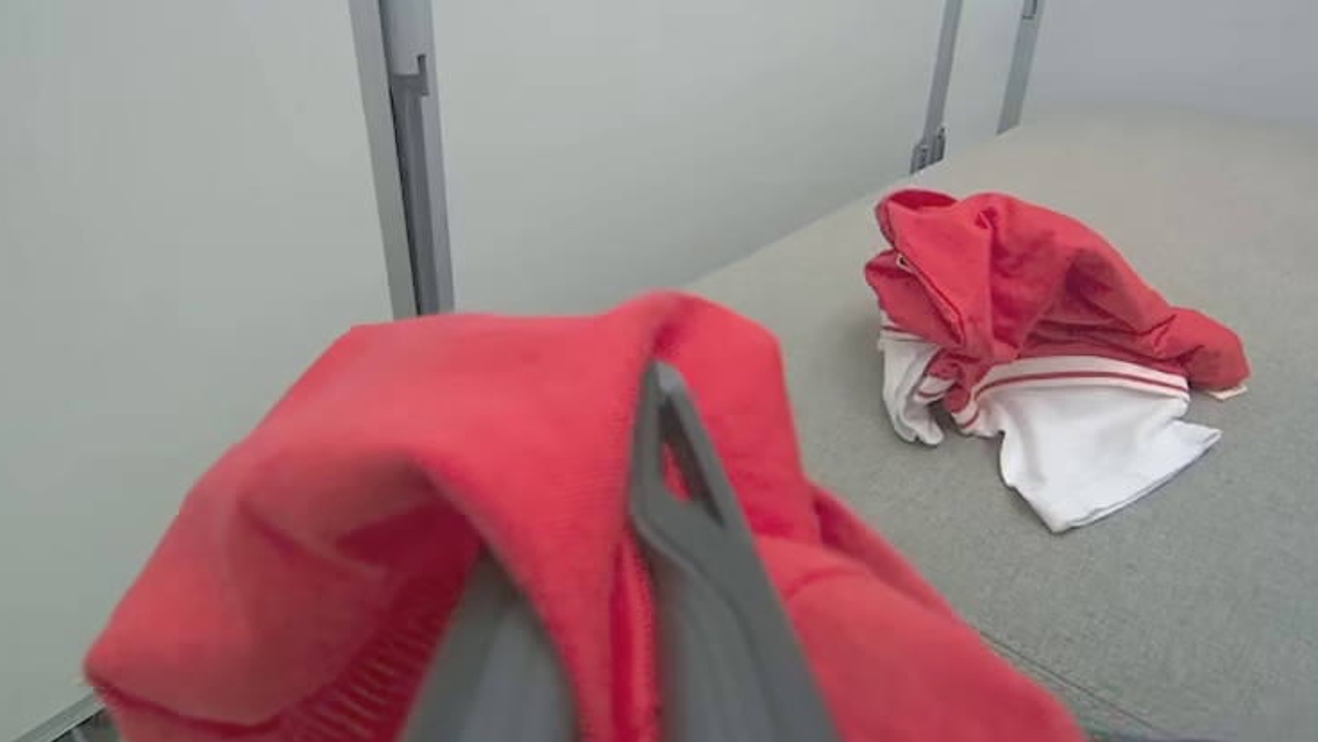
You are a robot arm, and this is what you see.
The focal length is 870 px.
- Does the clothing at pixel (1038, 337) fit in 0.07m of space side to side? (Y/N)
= N.
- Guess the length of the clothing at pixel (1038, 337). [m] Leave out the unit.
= 0.200
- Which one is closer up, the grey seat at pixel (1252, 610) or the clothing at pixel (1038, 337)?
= grey seat
